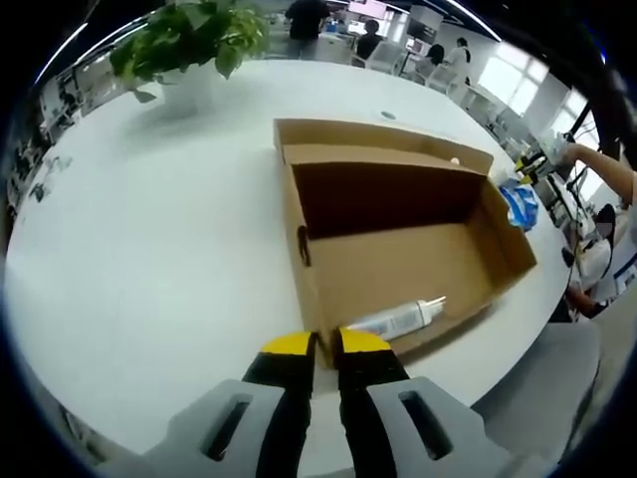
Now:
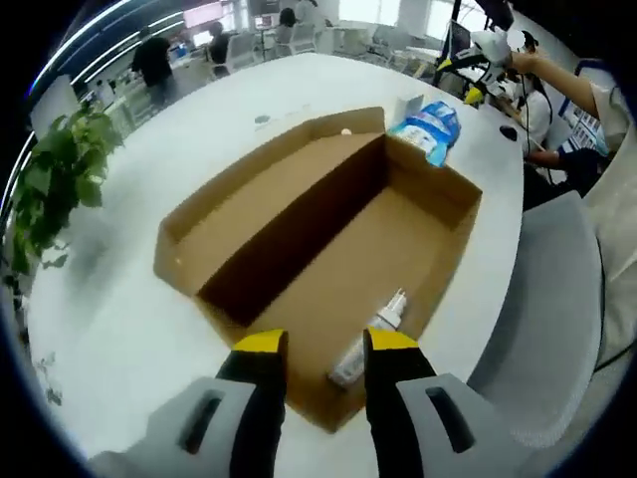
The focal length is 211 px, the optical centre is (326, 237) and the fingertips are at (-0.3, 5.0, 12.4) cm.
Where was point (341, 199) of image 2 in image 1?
[430, 202]
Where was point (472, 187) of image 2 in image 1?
[530, 255]
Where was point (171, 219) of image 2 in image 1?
[284, 122]
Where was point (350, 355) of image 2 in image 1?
[376, 322]
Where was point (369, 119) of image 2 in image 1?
[478, 160]
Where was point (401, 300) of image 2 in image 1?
[438, 306]
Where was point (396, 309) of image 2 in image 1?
[431, 310]
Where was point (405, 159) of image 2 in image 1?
[492, 203]
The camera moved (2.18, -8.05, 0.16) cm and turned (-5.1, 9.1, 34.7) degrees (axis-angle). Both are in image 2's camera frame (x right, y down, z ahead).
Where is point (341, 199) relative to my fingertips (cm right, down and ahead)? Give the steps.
In image 1: (430, 202)
Lens distortion: too large to triangulate
Depth by eye ≈ 26.0 cm
Right of the camera = (x - centre x) × depth / focal length = (341 - 326) × 26.0 / 211 = 1.8 cm
Down from the camera = (y - centre y) × depth / focal length = (199 - 237) × 26.0 / 211 = -4.7 cm
From the fingertips = (right, down, depth) - fingertips = (1.8, -4.7, 26.0) - (-0.3, 5.0, 12.4) = (2.1, -9.7, 13.6) cm
Is that point where the fingertips would close? no
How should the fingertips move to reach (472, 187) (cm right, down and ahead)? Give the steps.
In image 1: (530, 255)
Lens distortion: too large to triangulate
Depth by eye ≈ 20.8 cm
Right of the camera ≈ 17.9 cm
Down from the camera ≈ -6.1 cm
From the fingertips = (right, down, depth) - fingertips = (17.9, -6.1, 20.8) - (-0.3, 5.0, 12.4) = (18.2, -11.1, 8.4) cm
Is that point where the fingertips would close? no
